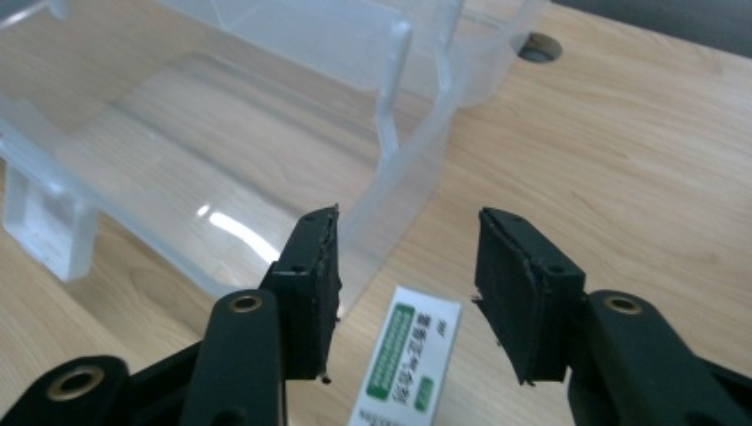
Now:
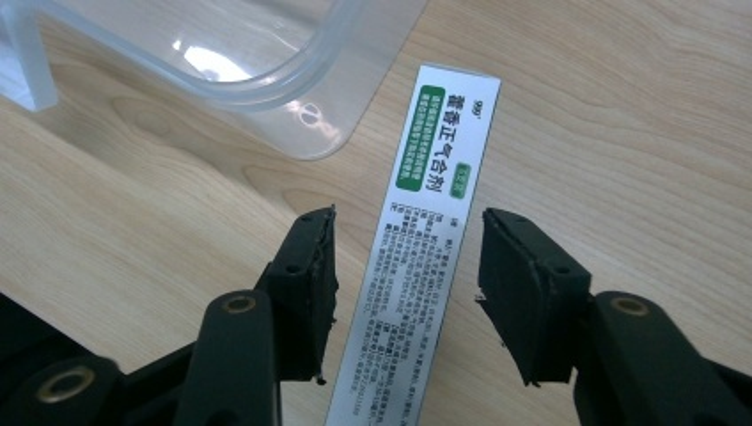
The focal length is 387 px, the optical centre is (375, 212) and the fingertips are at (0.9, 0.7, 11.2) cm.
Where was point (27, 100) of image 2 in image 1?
[63, 270]
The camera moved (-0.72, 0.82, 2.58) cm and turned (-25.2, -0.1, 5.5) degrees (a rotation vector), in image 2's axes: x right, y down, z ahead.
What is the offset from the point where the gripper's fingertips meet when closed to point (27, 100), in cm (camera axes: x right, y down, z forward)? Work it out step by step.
Match in image 1: (63, 270)
Lens distortion: small
With the camera's turn undone = (63, 270) rotated by (25.2, 0.1, -5.5) degrees = (58, 127)
Shift in x = 58 - 27 = 31 px
Pixels from centre = 58 - 375 = -317 px
Depth = (focal length * move right - pixels from centre * move ahead) / shift = (387 * (-0.72) - (-317) * 2.58) / 31 = (-278.64 - (-817.86)) / 31 = 539.22 / 31 = 17.4 cm
Right of the camera ≈ -15.8 cm
Down from the camera ≈ -5.1 cm
From the fingertips = (right, down, depth) - fingertips = (-15.8, -5.1, 17.4) - (0.9, 0.7, 11.2) = (-16.7, -5.8, 6.2) cm
If I closed now, would that point be between the fingertips? no
